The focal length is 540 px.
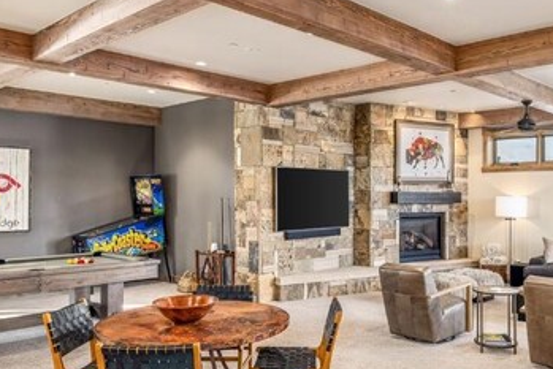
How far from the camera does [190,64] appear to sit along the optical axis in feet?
20.5

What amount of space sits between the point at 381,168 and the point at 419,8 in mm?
4450

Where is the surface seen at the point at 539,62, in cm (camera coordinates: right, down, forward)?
(240, -111, 468)

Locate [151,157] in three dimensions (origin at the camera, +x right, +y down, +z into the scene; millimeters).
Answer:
(-2139, -466, 9753)

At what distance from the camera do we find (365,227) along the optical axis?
8.41 m

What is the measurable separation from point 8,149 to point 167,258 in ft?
9.26

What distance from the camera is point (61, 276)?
5.42 m

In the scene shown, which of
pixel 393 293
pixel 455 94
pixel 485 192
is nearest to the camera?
pixel 393 293

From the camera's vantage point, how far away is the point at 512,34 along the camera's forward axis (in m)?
4.76

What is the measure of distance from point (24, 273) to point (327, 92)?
3712 mm

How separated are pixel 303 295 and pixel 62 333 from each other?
445 centimetres

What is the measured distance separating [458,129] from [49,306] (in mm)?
7080

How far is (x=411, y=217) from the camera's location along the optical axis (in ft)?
29.5

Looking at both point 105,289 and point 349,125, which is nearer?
point 105,289

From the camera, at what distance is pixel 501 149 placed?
30.6ft

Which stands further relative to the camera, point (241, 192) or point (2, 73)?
point (241, 192)

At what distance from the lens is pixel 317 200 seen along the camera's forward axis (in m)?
8.02

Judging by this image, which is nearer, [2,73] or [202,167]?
[2,73]

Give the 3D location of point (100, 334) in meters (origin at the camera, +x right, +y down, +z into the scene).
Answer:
(-0.95, 0.83, 3.10)

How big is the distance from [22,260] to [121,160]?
11.2 ft

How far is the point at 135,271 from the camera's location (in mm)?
5958

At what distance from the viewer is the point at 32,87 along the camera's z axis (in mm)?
7933

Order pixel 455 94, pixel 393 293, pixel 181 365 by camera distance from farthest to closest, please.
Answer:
pixel 455 94
pixel 393 293
pixel 181 365
